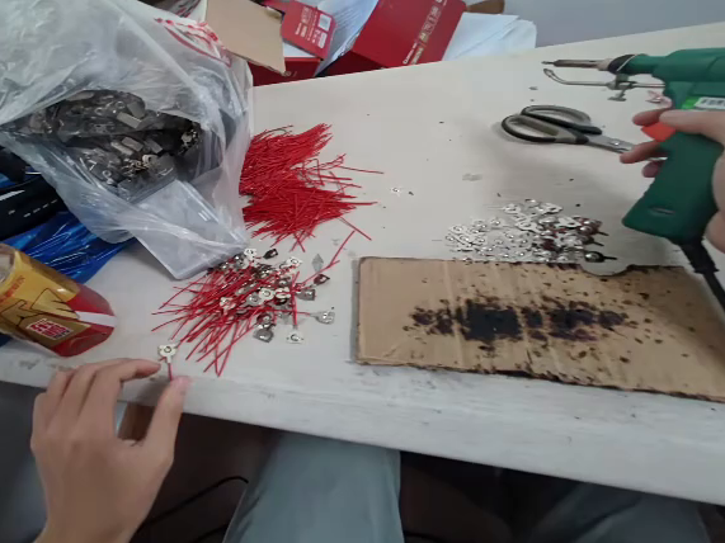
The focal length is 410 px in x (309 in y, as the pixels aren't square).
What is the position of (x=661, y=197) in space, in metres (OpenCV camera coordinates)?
(0.190, -0.072, 0.350)

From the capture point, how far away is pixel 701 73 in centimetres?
32.8

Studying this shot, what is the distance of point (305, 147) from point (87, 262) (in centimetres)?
30.2

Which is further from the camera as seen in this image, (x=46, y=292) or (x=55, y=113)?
(x=55, y=113)

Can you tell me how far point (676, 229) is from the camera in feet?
1.136

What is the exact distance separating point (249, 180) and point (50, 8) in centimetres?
27.1

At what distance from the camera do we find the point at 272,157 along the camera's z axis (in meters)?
0.455

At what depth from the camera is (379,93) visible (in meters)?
0.544

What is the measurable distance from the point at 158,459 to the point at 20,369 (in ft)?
0.630

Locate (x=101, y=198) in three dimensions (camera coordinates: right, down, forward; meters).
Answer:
(-0.220, -0.080, 0.299)

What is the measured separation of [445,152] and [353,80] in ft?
0.807

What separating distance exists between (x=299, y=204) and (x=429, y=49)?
2.769 ft

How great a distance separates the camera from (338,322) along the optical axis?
345 millimetres

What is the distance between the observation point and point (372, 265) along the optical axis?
0.369m

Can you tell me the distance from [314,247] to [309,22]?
88.4 cm

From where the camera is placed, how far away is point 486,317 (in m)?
0.346

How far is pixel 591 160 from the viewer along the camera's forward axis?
444mm

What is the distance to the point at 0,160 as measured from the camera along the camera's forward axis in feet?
0.911

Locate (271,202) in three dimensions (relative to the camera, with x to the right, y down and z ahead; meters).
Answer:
(-0.089, -0.095, 0.412)

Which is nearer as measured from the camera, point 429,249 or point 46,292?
point 46,292
